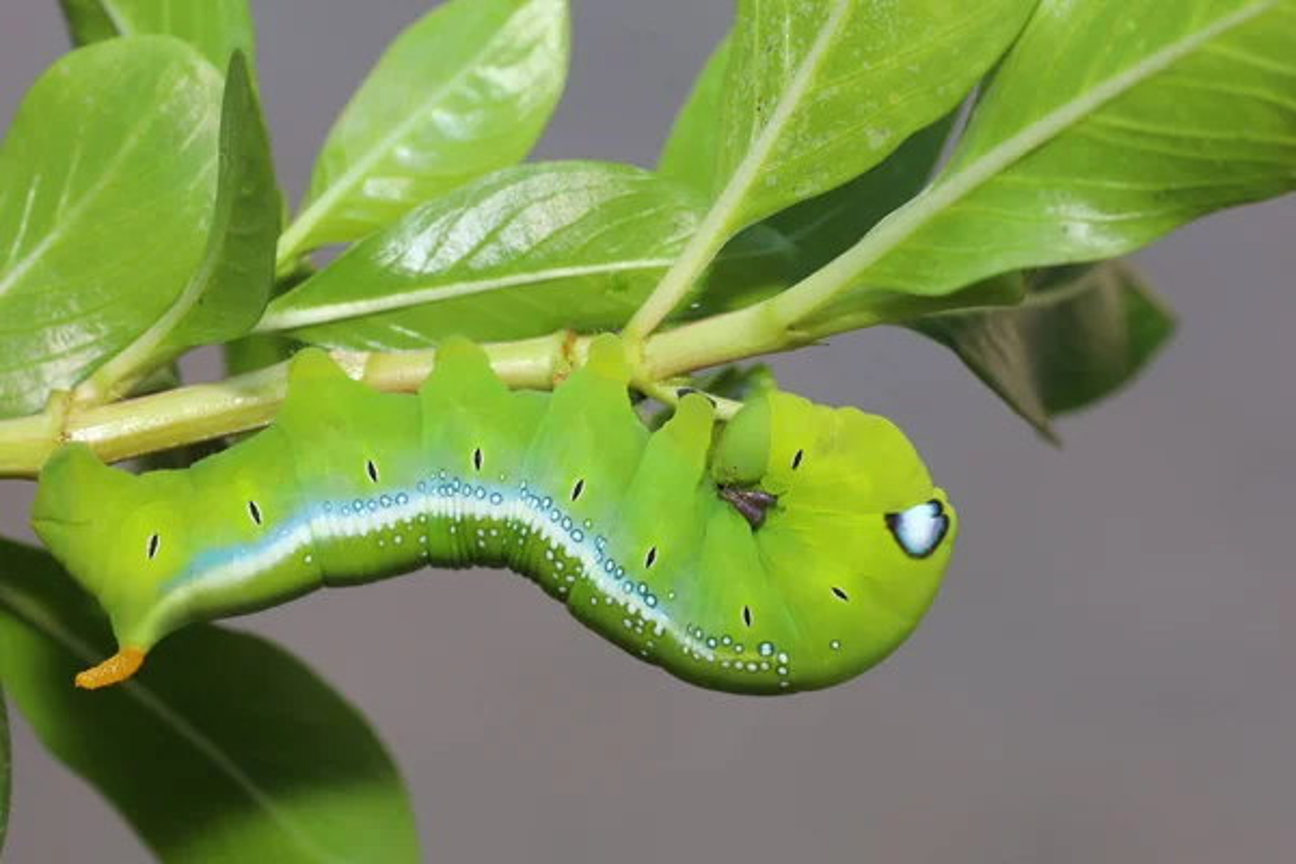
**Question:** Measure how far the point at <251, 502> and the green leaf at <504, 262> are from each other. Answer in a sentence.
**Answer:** The direct distance between the point at <251, 502> and the green leaf at <504, 262> works out to 0.9 inches.

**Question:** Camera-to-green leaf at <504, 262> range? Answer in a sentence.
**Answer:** Measured from the camera, the green leaf at <504, 262> is 5.1 inches away.

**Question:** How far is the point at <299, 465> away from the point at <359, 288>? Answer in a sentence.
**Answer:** The Euclidean distance from the point at <299, 465> to the point at <359, 288> measures 0.5 inches.

